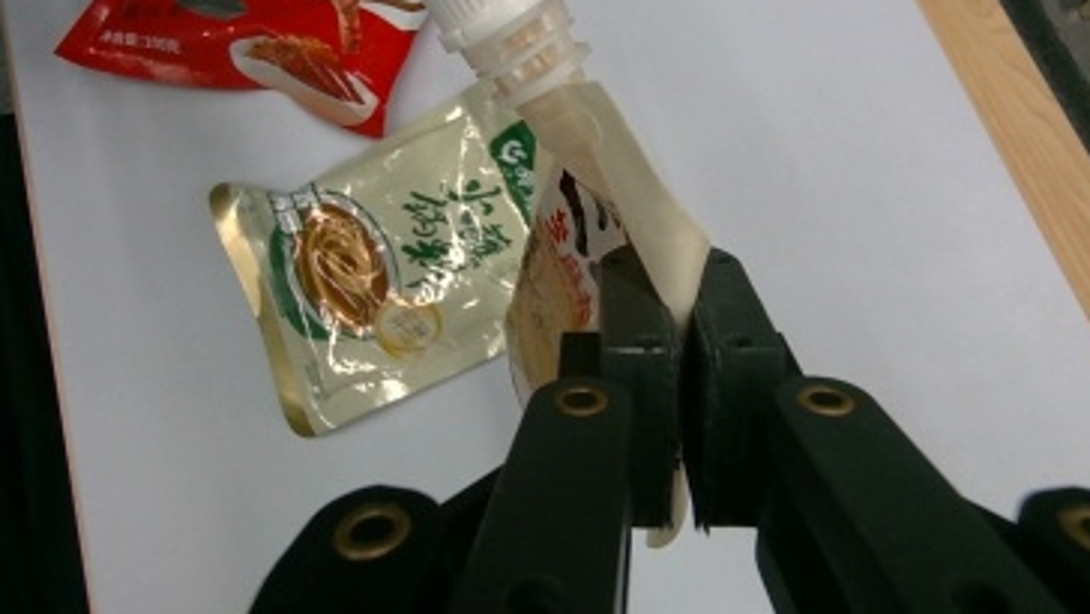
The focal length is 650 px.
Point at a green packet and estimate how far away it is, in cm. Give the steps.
Pixel: (375, 256)
Edge pixels: (363, 158), (447, 376)
Size in the image = sqrt((447 - 363)^2 + (376 - 158)^2) = 234 px
Physical size ≈ 11.0 cm
Depth = focal length * physical size / size in the image = 650 * 11.0 / 234 = 30.6 cm
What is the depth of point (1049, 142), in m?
0.426
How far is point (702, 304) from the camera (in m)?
0.088
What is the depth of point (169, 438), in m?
0.272
